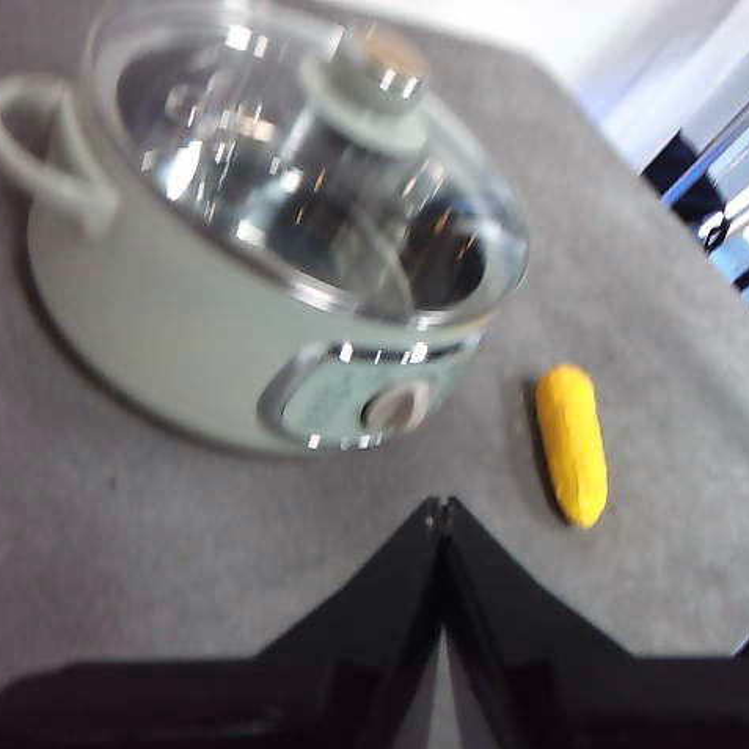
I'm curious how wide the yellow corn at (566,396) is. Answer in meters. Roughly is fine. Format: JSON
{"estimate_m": 0.04}

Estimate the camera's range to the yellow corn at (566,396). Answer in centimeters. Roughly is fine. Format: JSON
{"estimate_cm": 53}

